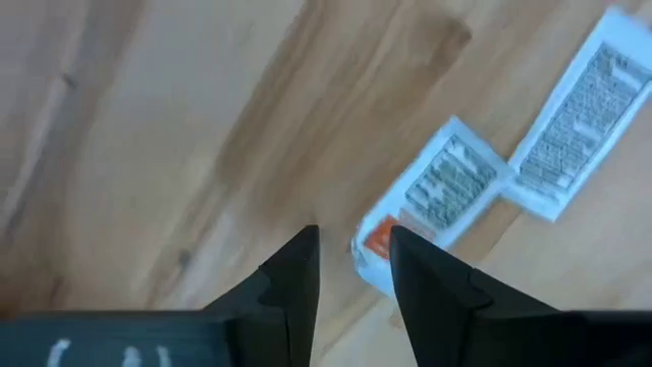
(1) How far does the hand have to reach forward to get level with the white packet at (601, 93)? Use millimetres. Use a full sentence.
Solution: Only counting the approach direction, the white packet at (601, 93) is forward of the fingertip plane by 16 millimetres.
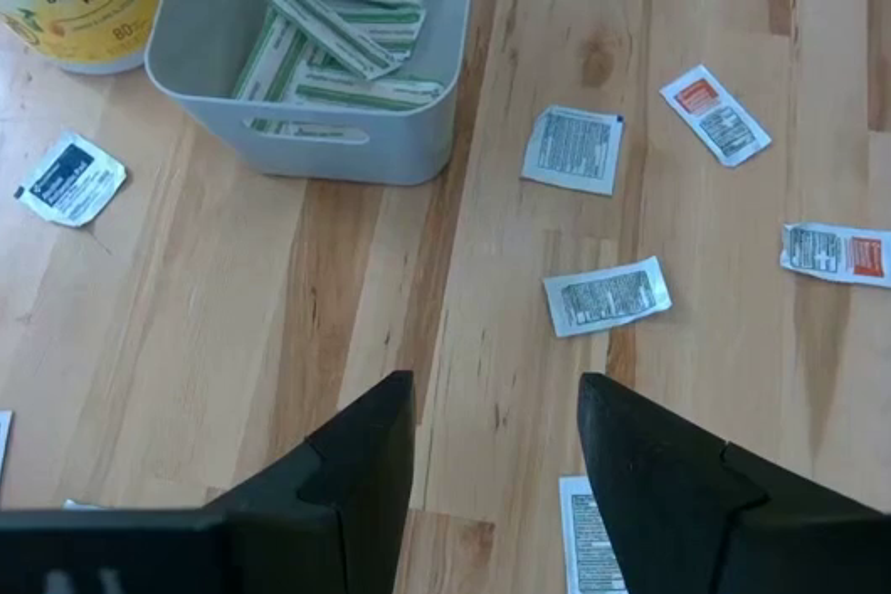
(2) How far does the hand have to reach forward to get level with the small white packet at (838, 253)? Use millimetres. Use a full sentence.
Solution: Only counting the approach direction, the small white packet at (838, 253) is forward of the fingertip plane by 184 millimetres.
